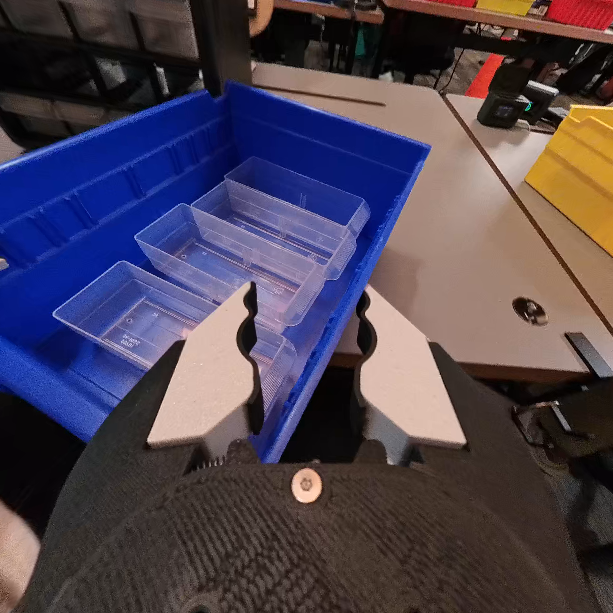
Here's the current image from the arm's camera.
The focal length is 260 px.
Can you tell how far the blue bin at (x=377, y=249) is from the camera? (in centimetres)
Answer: Roughly 14.3 cm.
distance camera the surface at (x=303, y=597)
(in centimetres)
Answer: The camera is 3.8 cm from the surface at (x=303, y=597).
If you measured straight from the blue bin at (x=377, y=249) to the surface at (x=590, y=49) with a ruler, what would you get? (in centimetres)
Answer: They're about 570.3 cm apart.
